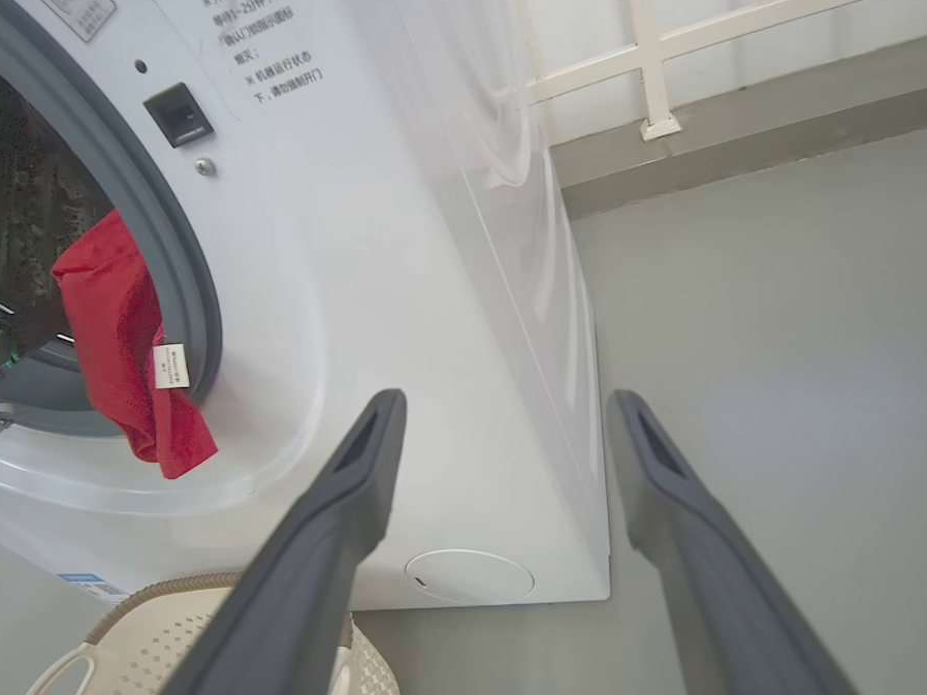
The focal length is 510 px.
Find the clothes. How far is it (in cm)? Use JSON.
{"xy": [123, 353], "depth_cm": 27.7}
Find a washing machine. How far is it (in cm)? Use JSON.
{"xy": [368, 261], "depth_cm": 20.5}
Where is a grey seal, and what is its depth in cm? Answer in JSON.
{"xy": [191, 293], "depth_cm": 24.6}
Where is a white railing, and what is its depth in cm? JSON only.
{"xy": [654, 45], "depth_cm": 75.0}
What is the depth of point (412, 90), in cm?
18.3
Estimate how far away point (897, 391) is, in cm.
45.0
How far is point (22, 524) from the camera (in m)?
0.399
